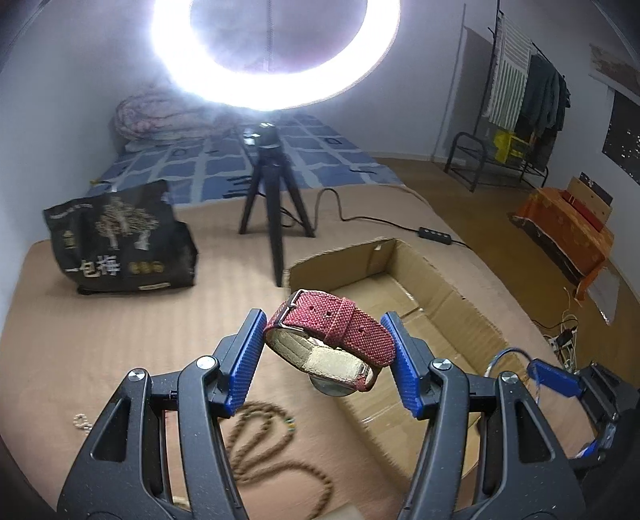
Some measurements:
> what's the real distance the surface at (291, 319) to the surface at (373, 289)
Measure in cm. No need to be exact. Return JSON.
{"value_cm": 25}
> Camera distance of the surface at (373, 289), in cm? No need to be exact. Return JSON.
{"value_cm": 32}
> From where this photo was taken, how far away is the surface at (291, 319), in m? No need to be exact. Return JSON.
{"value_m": 0.09}
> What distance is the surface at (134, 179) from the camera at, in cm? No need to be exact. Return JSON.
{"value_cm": 57}
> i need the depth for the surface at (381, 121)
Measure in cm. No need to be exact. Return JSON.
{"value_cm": 156}
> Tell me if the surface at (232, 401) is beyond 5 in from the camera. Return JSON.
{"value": false}
